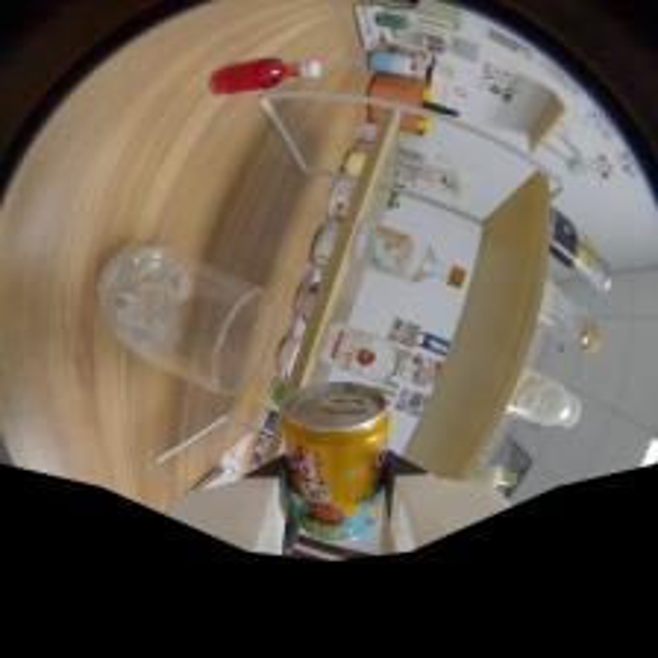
Prompt: Would you say the ice-filled plastic cup seen at (183,315) is behind the bench seen at (163,163), depth-wise, from the camera's view?
Response: No

Prompt: is the orange juice can seen at (336,459) more distant from the lens than the surface at (345,230)
Response: No

Prompt: Say the depth of the surface at (198,345). Answer in millimeters.
Response: Approximately 107 millimetres

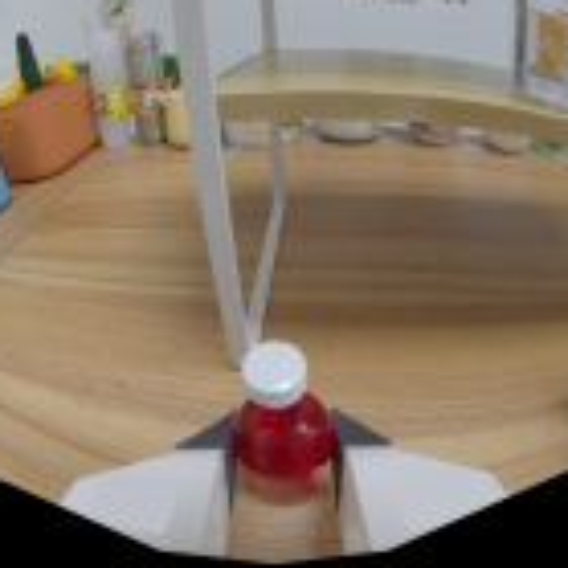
Prompt: Would you say the small red bottle seen at (284,443) is behind the surface at (202,398), depth-wise, from the camera's view?
Response: No

Prompt: is the wooden table seen at (410,275) more distant from the lens than the white shelf post seen at (206,91)
Response: Yes

Prompt: Say the depth of the orange pot seen at (42,128). Answer in millimeters.
Response: Approximately 422 millimetres

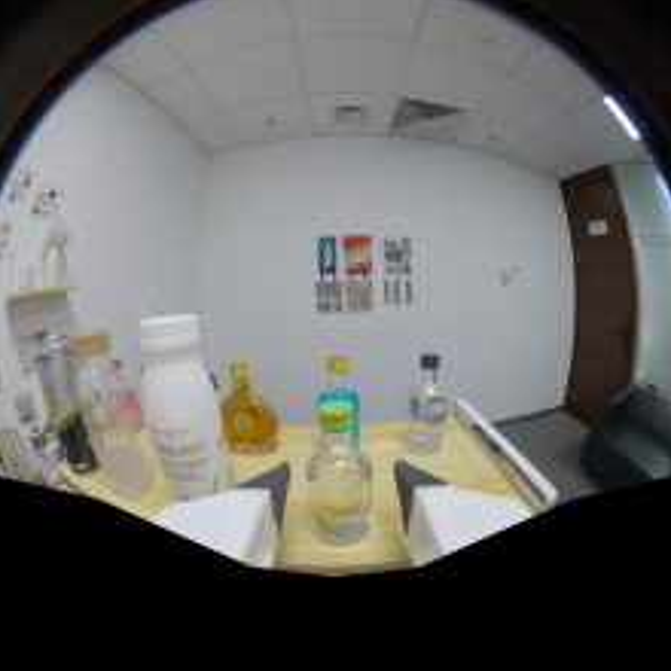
Prompt: Would you say the amber round bottle seen at (248,416) is behind the small green-capped bottle seen at (340,480), depth-wise, from the camera's view?
Response: Yes

Prompt: is the white bottle seen at (178,410) more distant from the lens than the surface at (321,327)
Response: No

Prompt: Say the depth of the surface at (190,160). Answer in millimeters.
Response: Approximately 1485 millimetres

